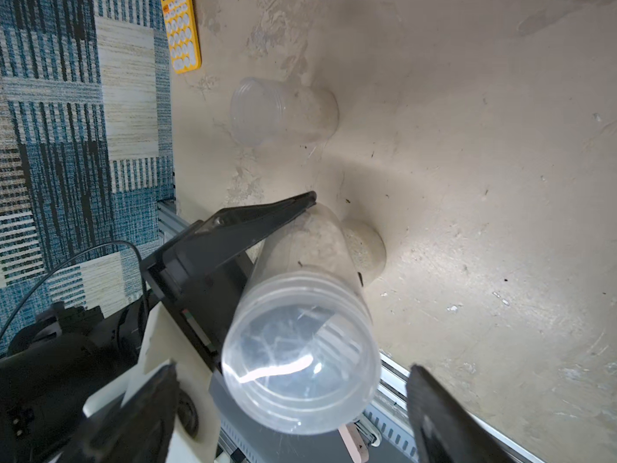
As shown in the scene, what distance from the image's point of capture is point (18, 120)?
0.47 metres

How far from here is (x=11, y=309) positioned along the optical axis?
1.848ft

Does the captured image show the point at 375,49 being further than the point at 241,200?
No

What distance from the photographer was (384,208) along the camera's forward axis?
0.36 metres

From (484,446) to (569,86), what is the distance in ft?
0.95

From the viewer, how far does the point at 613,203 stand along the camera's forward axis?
0.813ft

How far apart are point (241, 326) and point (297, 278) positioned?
0.91 inches

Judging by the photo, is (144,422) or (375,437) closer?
(144,422)

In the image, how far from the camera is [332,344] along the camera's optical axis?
9.7 cm

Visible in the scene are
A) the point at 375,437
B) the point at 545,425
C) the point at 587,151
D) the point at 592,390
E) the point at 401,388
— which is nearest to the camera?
the point at 587,151

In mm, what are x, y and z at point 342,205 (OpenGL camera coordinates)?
(44, 33, -400)

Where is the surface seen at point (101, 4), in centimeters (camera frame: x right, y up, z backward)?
(-38.0, 38.8, -49.9)

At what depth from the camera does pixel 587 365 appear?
11.32 inches

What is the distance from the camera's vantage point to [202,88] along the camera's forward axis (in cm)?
51.6

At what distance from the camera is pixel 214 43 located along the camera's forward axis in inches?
18.49

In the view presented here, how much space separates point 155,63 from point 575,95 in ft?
2.30

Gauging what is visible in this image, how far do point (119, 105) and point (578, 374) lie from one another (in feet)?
2.63
